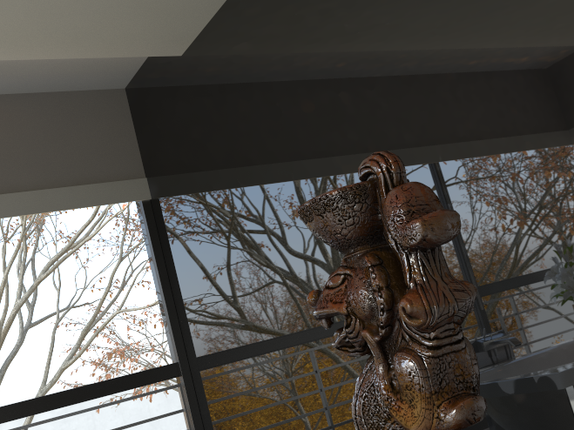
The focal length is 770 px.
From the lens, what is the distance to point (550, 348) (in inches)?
99.6

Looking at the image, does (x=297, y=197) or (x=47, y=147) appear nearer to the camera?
(x=297, y=197)

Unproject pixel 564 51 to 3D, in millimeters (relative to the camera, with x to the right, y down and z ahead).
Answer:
(838, -493, 2328)

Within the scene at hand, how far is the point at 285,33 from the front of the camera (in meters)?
3.59

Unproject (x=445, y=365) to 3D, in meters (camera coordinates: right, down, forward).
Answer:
(0.11, 0.10, 0.54)

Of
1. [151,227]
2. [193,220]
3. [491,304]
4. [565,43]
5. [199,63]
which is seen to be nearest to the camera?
[565,43]

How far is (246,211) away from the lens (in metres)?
4.12

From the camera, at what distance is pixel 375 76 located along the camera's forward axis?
10.1 feet

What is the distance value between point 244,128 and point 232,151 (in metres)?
0.19

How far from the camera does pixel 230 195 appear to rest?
426 cm

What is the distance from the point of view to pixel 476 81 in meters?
2.64

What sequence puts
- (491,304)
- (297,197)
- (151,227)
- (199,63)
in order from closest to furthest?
(491,304) < (297,197) < (199,63) < (151,227)

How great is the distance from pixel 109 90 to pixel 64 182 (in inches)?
30.1

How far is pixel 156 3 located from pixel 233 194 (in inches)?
42.6

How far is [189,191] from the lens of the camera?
185 inches

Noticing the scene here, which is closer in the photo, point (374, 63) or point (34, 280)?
point (374, 63)

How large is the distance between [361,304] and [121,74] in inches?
189

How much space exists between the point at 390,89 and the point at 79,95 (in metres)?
2.84

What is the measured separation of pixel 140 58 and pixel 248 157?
138 centimetres

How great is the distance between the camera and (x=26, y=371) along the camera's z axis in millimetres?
6254

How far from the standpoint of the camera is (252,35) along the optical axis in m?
3.84

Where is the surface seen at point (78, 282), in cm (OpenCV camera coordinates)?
(-185, 60, 688)
